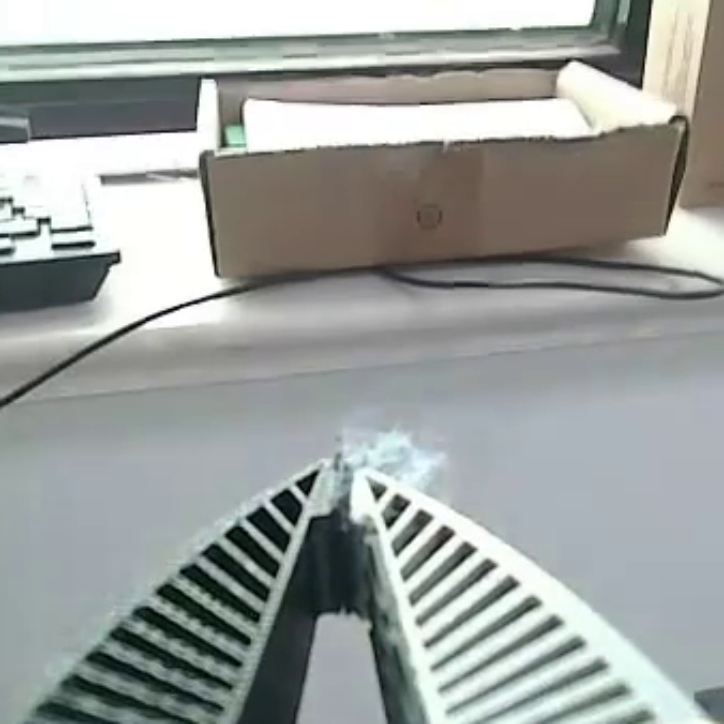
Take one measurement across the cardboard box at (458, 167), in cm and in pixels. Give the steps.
Physical size ≈ 18.4 cm
Edges: (202, 180), (679, 157)
Size in pixels = √((679 − 202)² + (180 − 157)²) = 478 px
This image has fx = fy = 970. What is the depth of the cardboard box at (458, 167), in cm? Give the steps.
Distance = focal length × physical size / size in pixels = 970 × 18.4 / 478 = 37.3 cm
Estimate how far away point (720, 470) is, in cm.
47.1
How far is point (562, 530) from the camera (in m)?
0.46
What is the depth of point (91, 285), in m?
0.35
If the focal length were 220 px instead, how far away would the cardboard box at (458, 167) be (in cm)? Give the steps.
Distance = focal length × physical size / size in pixels = 220 × 18.4 / 478 = 8.5 cm
